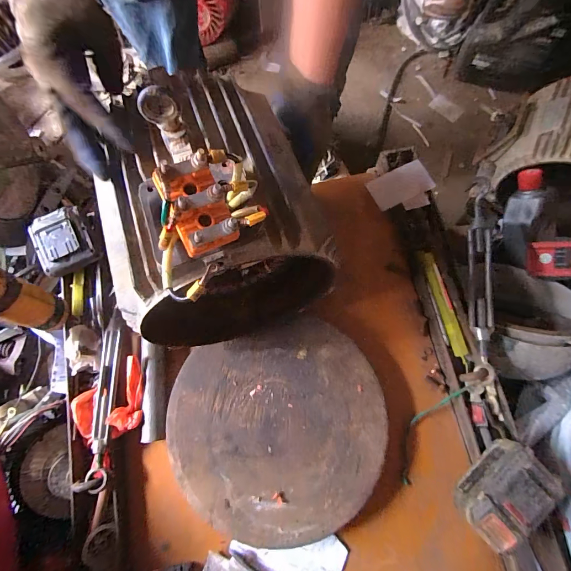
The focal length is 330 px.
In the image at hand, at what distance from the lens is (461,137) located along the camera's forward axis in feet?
2.784

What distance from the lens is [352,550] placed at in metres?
0.448

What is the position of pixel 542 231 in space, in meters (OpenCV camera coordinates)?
(0.527, -0.111, 0.684)

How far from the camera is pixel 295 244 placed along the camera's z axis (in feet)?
0.991

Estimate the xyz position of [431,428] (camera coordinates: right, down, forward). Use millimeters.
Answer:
(218, 214, 499)

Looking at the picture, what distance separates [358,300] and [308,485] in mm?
278

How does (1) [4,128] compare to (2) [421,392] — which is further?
(1) [4,128]

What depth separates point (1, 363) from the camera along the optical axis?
66.7cm

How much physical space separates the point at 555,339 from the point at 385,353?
0.253 meters

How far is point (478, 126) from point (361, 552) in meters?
0.961

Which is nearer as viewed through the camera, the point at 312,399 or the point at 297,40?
the point at 297,40

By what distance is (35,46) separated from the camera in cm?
27.2

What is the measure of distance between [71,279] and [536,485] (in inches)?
27.42

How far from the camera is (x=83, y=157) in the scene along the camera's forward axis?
307 millimetres

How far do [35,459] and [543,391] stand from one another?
2.698 ft

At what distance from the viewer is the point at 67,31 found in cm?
27.7

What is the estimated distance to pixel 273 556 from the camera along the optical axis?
0.452m

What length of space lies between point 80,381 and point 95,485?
146mm

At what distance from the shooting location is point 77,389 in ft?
1.644

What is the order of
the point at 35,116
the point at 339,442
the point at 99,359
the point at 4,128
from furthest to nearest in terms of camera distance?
1. the point at 35,116
2. the point at 4,128
3. the point at 99,359
4. the point at 339,442

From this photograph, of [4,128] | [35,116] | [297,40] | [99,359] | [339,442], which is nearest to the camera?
[297,40]

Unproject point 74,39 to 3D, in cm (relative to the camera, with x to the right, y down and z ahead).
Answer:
(-18.0, -20.9, 28.3)
